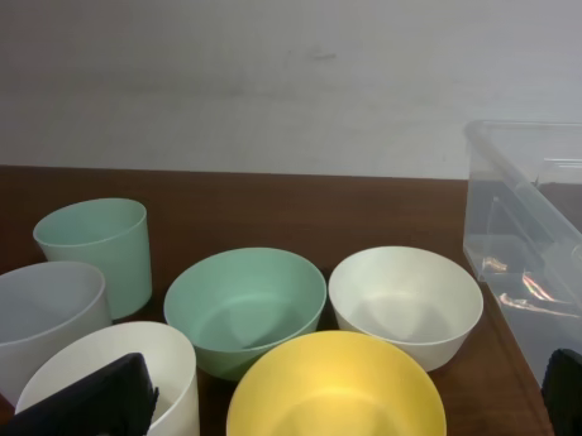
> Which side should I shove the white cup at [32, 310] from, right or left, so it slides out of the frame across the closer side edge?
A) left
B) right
B
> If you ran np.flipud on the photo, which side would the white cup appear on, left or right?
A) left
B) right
A
